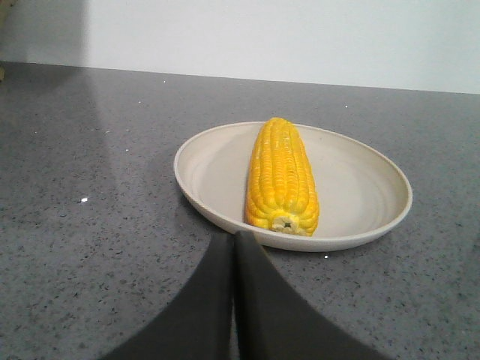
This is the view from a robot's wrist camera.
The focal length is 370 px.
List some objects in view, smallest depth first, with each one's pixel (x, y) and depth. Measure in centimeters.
1. yellow corn cob: [281, 196], 23.9 cm
2. beige plate: [363, 195], 32.1 cm

